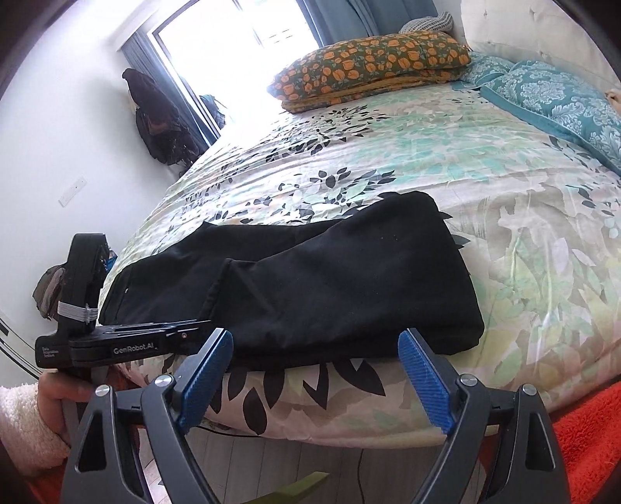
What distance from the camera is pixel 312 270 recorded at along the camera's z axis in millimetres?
229

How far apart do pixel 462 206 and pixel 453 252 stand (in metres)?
0.116

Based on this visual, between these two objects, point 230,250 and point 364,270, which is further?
point 230,250

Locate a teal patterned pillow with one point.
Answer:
(563, 105)

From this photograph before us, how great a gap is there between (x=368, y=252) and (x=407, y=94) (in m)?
0.885

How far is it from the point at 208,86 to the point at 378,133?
128.93 inches

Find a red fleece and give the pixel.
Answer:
(590,438)

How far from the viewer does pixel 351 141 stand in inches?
21.67

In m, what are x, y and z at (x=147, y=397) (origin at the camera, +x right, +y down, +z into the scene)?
(-0.054, 0.042, 0.055)

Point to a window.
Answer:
(233,47)

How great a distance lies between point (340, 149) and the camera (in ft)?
1.744

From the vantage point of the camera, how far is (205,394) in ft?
0.240

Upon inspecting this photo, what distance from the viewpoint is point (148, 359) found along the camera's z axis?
0.279 m

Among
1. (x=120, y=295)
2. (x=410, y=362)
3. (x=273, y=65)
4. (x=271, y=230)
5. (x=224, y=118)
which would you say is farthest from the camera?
(x=224, y=118)

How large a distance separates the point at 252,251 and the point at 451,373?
300 millimetres

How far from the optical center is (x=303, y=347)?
18.4cm

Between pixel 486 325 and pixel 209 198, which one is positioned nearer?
pixel 486 325

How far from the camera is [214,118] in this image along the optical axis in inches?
102.74

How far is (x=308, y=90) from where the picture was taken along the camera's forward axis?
33.54 inches

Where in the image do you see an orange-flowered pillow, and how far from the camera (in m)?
[369, 66], 0.722 m

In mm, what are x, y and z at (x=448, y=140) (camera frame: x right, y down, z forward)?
(281, -263, 391)
